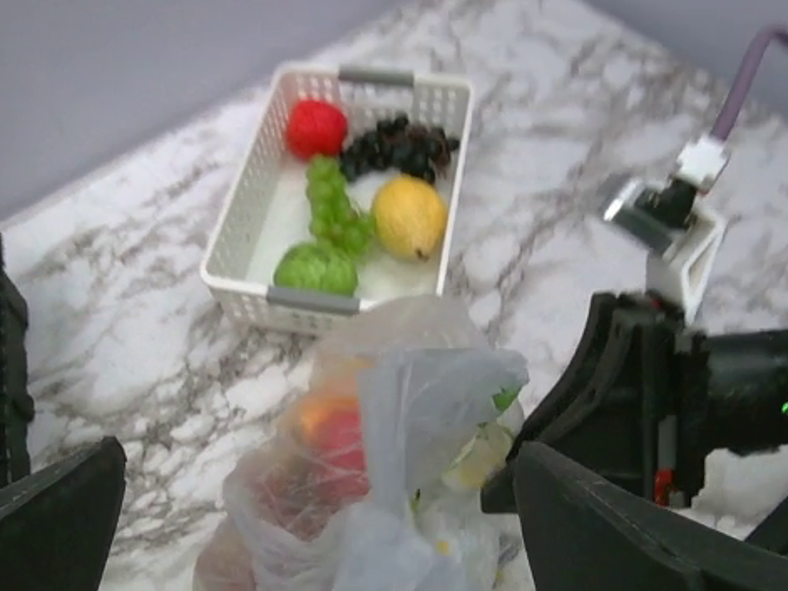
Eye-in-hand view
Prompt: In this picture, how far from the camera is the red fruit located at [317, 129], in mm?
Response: 681 millimetres

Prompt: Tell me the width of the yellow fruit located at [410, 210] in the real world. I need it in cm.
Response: 7.1 centimetres

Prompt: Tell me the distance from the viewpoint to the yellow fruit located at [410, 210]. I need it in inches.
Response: 23.9 inches

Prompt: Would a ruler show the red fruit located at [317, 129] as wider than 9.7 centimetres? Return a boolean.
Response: False

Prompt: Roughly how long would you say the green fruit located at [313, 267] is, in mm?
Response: 67 millimetres

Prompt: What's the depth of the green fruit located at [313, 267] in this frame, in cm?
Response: 57.2 centimetres

